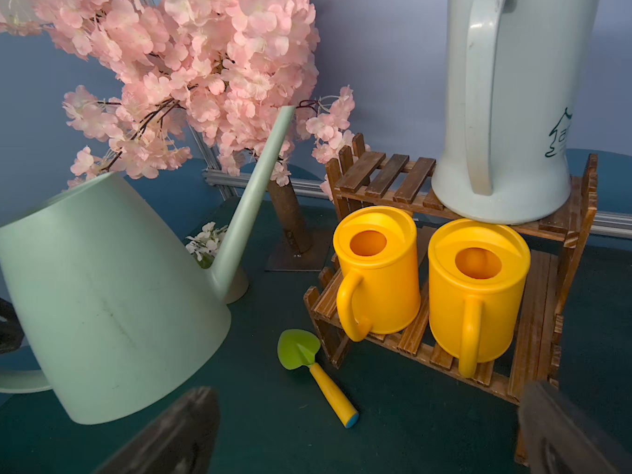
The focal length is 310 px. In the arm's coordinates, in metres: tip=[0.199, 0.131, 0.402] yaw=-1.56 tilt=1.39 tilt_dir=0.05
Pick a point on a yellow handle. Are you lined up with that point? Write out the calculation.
Yellow handle: pixel (318, 374)
Spot straight below the gripper: below the picture
Gap right in the picture ≈ -0.122 m
Gap up in the picture ≈ 0.228 m
Picture right, in the arm's axes = (cos(yaw), sin(yaw)) = (cos(-1.56), sin(-1.56)) = (0.011, -1.000)
Picture up, in the arm's axes = (-sin(yaw), cos(yaw)) = (1.000, 0.011)
Move = gap right × picture right + gap up × picture up = -0.122 × (0.011, -1.000) + 0.228 × (1.000, 0.011) = (0.227, 0.125) m
Target = tip + move = (0.199, 0.131) + (0.227, 0.125) = (0.426, 0.256) m
Distance to move = √(0.227² + 0.125²) = 0.259 m
Lined up (within 0.02 m)? 0.259 ≥ 0.02, so no
